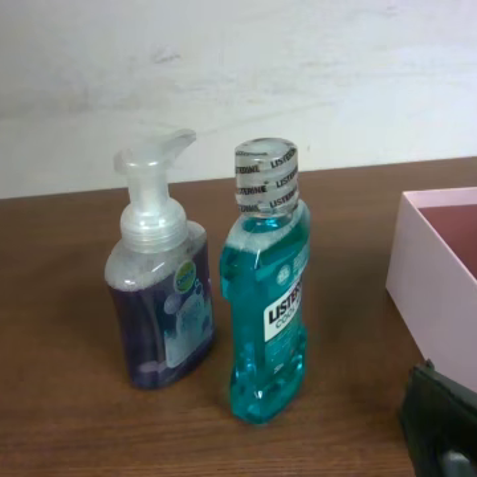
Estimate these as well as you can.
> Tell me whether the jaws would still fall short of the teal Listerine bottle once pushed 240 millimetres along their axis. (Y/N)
N
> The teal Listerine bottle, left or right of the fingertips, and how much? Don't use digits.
thirty-four millimetres right
